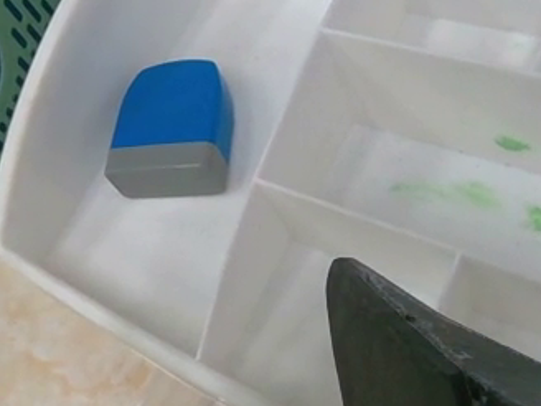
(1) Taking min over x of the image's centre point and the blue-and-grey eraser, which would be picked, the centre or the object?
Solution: The object
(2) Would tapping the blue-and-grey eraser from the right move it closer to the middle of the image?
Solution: No
